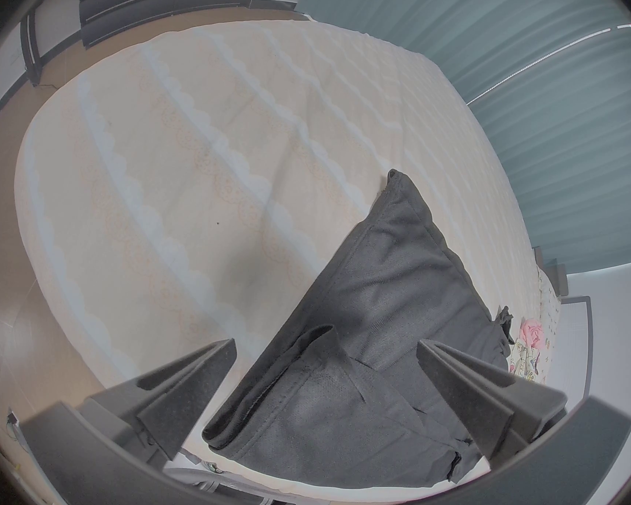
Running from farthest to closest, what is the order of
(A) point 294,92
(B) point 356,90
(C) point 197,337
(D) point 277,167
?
(B) point 356,90 → (A) point 294,92 → (D) point 277,167 → (C) point 197,337

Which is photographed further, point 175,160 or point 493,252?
point 493,252

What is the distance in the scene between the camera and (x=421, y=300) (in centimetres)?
18.7

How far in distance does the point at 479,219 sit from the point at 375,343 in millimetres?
388

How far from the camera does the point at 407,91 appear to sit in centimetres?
31.9

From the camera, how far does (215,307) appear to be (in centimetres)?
11.5

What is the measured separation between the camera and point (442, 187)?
0.886ft

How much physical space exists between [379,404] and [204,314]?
0.549 ft

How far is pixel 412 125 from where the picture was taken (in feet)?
0.903

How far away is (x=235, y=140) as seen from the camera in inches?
5.50

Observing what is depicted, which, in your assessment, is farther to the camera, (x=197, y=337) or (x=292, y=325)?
(x=292, y=325)

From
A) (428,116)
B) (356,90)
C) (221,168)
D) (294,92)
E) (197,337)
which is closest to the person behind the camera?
(197,337)

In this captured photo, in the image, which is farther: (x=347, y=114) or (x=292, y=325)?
(x=347, y=114)

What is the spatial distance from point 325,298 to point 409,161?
227mm

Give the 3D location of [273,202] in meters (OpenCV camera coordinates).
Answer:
(-0.033, -0.039, 0.145)

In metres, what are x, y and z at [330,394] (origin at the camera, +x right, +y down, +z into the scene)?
(0.010, 0.111, 0.128)

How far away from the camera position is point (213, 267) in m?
0.119

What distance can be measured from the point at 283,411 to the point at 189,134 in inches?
8.80

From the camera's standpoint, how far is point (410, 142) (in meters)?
0.254

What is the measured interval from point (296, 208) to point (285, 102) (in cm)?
12.6

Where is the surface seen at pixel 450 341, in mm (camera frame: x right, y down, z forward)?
(181, 121, 207)

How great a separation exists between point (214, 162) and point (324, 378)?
185mm

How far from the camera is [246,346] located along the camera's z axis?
0.119 m
